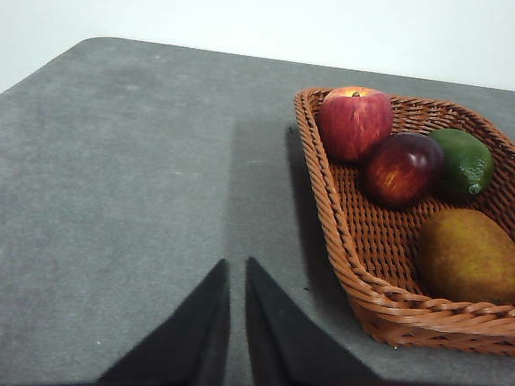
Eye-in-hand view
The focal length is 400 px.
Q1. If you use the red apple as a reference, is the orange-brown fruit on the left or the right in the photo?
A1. Right.

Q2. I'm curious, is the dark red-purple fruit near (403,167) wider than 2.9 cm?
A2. Yes.

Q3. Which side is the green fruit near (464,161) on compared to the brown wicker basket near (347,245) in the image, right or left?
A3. Right.

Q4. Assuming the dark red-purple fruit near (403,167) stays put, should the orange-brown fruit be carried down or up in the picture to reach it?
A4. Up.

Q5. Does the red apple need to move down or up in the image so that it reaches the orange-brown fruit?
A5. Down.

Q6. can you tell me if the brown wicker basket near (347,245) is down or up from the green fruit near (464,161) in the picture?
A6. Down.

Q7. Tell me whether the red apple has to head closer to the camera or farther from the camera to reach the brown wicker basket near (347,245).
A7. Closer.

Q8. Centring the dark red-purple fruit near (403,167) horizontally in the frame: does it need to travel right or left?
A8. Left.

